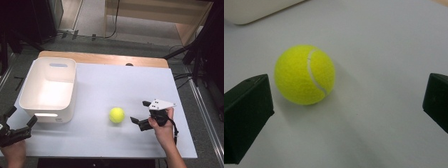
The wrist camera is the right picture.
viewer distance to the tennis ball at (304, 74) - 0.146 metres
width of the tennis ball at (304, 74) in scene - 0.062 metres
